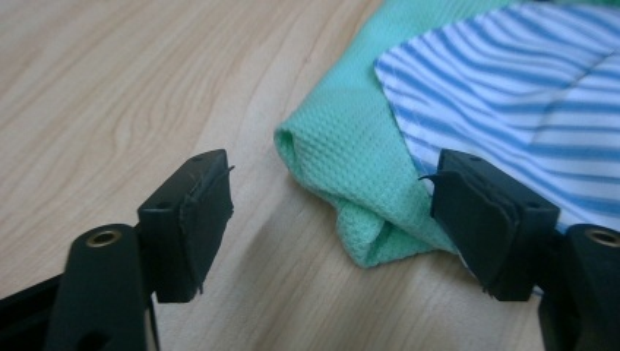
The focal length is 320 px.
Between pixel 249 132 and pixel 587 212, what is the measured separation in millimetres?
123

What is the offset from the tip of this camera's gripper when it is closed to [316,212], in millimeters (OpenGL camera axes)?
(-7, -12, -11)

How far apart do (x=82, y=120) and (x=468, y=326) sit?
178 millimetres

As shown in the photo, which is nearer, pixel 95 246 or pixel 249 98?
pixel 95 246

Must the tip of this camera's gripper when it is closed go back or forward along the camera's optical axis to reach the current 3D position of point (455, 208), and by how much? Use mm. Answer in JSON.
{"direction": "back", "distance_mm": 27}

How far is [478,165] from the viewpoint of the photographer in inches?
3.30

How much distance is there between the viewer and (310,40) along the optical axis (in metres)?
0.16

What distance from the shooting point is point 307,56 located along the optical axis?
156 millimetres

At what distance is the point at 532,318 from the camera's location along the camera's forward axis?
105 millimetres

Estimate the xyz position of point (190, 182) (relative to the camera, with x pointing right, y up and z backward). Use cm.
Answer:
(-3.0, -0.2, -7.9)

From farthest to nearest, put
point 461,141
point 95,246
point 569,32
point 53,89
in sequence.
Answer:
point 53,89, point 569,32, point 461,141, point 95,246

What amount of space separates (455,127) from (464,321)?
65mm

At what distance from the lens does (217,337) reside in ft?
0.34

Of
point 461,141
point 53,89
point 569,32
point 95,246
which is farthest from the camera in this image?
point 53,89

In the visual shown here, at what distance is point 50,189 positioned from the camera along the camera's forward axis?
0.13 meters

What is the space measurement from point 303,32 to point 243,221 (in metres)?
0.10

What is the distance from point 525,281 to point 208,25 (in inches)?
6.86

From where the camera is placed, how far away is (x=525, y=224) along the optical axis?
0.214ft

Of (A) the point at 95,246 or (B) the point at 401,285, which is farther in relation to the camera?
(B) the point at 401,285

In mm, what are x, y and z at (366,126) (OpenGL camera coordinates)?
(18, 15, -99)

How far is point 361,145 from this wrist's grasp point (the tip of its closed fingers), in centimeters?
2.0

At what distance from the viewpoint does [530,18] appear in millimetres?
128

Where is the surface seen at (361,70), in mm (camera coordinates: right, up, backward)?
(19, 39, -116)

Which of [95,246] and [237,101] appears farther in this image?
[237,101]

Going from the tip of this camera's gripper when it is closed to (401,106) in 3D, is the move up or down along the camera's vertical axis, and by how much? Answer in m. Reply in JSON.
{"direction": "up", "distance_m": 0.025}

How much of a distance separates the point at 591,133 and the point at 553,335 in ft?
0.24

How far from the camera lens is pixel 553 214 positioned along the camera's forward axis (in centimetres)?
6.5
